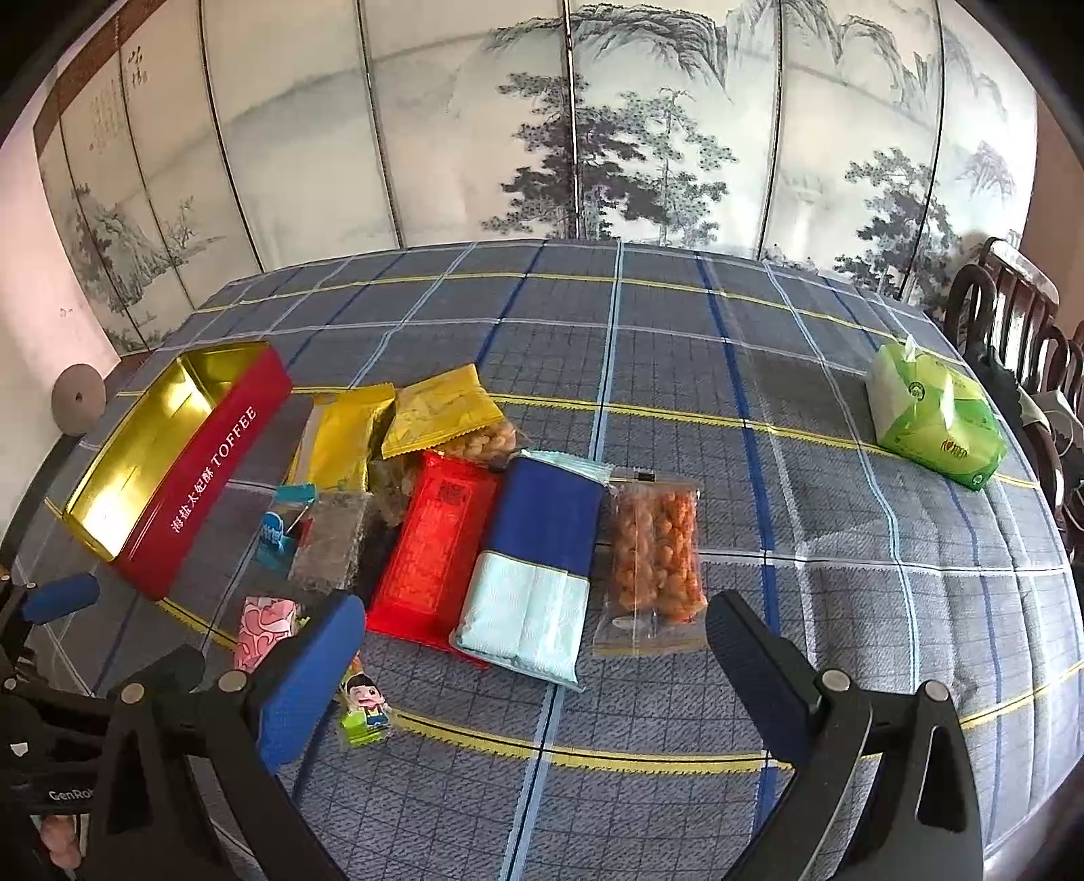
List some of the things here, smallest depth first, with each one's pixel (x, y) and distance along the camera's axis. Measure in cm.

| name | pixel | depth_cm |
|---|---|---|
| small cartoon candy packet | [366, 720] | 14.7 |
| pink candy packet | [265, 621] | 16.8 |
| clear bag of nuts | [656, 602] | 17.8 |
| red snack packet | [423, 587] | 18.2 |
| small teal packet | [276, 548] | 20.2 |
| yellow snack packet | [431, 412] | 24.7 |
| clear bag of nuts | [494, 444] | 24.7 |
| yellow snack packet | [342, 432] | 25.1 |

